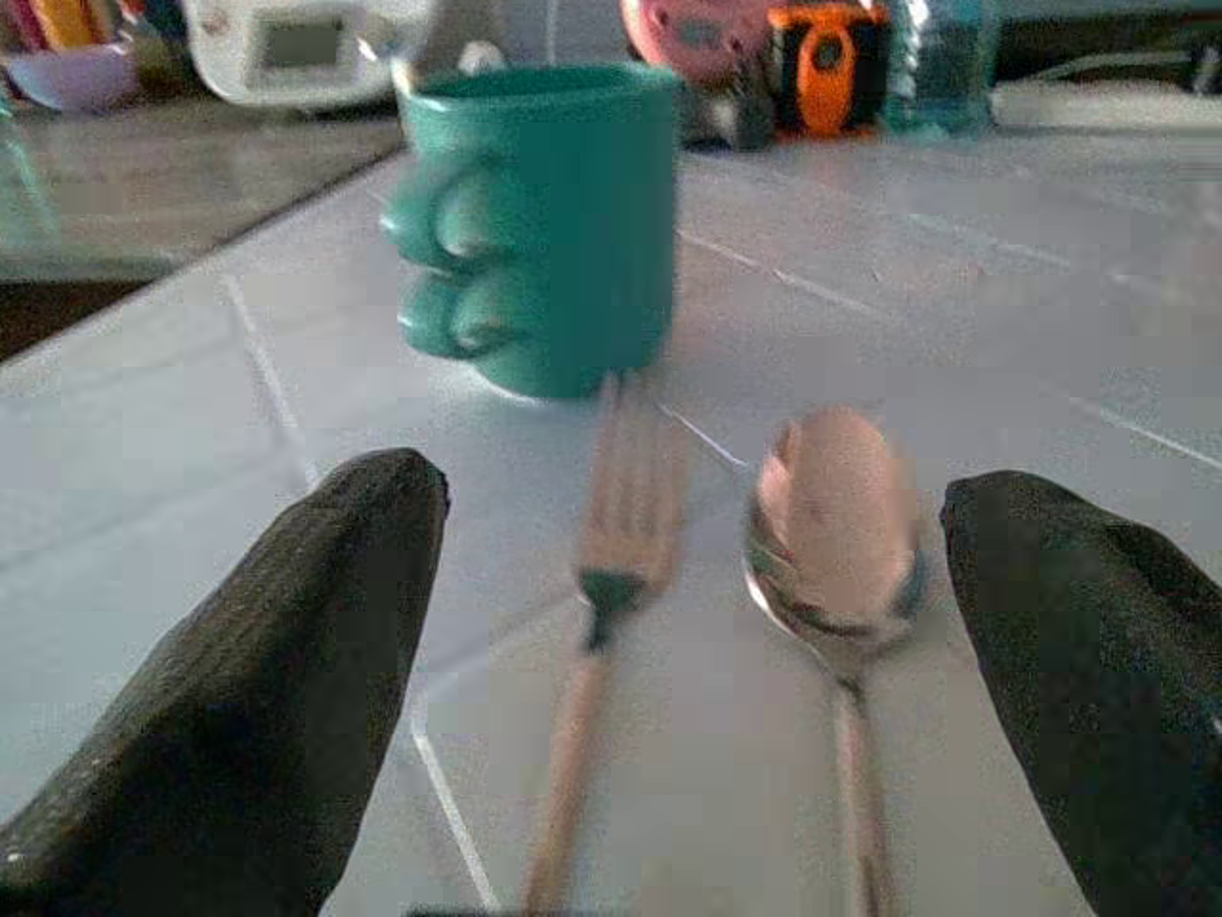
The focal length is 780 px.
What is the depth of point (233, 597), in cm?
6.7
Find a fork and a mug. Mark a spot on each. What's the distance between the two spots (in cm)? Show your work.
Fork: pixel (631, 533), depth ≈ 18.3 cm
Mug: pixel (531, 201), depth ≈ 19.3 cm
Gap across the image ≈ 8.5 cm
Depth gap = 19.3 − 18.3 = 1.0 cm
Straight-line distance = √(gap across the image² + depth gap²) = √(8.5² + 1.0²) = 8.6 cm
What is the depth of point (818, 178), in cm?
45.8
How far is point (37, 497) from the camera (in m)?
0.212
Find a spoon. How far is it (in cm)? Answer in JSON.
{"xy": [833, 558], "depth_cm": 15.5}
